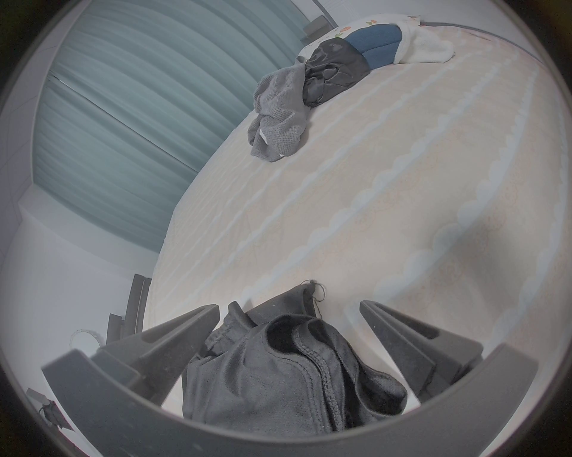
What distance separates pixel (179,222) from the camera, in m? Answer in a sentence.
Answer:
In camera coordinates, pixel (179,222) has a depth of 0.739 m.
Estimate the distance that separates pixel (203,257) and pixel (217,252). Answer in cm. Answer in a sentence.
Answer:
From pixel (203,257) to pixel (217,252) it is 6.6 cm.
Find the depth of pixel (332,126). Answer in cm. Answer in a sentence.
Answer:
The distance between the lens and pixel (332,126) is 21.9 cm.
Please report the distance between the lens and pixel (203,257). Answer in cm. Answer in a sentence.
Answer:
The estimated depth of pixel (203,257) from the camera is 32.0 cm.
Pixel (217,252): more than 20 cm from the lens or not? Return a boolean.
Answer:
true
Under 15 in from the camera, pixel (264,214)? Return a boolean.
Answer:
true
